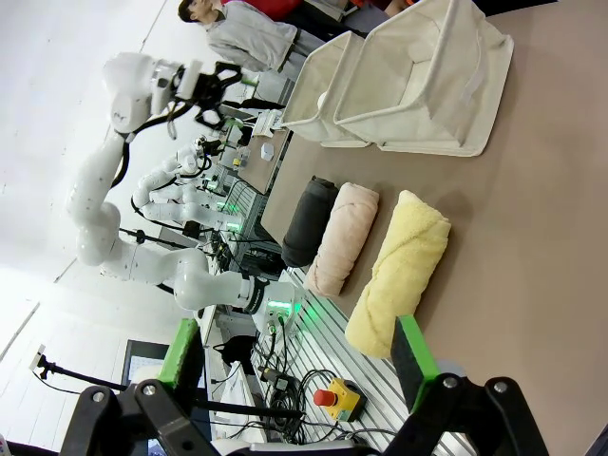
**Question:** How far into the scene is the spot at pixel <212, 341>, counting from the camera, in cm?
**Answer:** Approx. 257.1 cm.

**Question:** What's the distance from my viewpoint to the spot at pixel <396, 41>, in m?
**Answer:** Approx. 0.591 m.

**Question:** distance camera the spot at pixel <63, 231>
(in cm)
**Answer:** Approx. 421.4 cm.

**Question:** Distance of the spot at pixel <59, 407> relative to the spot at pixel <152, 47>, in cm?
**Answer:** Approx. 433.4 cm.

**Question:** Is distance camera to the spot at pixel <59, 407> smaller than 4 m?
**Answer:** Yep.

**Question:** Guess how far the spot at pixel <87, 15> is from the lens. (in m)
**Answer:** Approx. 3.348 m.

